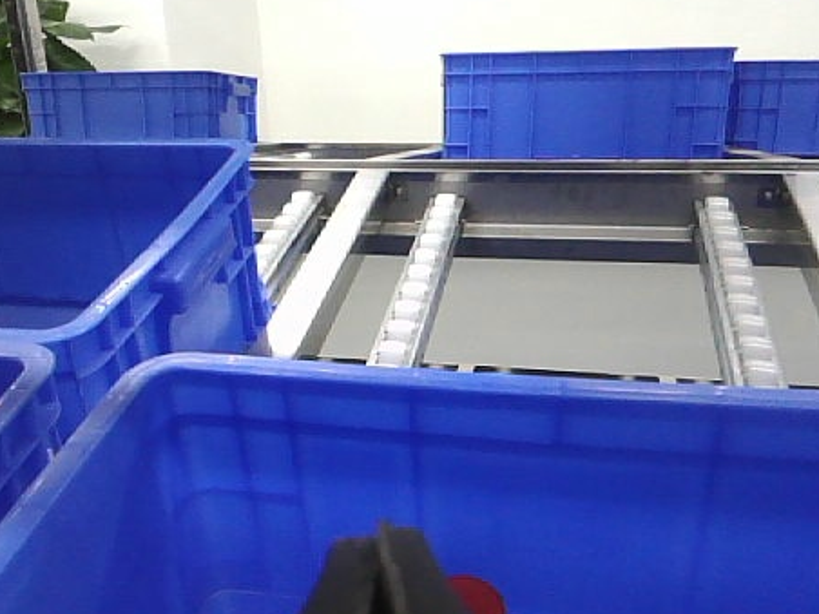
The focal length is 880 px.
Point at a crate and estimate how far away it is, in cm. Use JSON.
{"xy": [622, 102], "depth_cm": 120.5}
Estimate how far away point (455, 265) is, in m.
0.991
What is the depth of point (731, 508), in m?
0.408
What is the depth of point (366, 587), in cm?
9.8
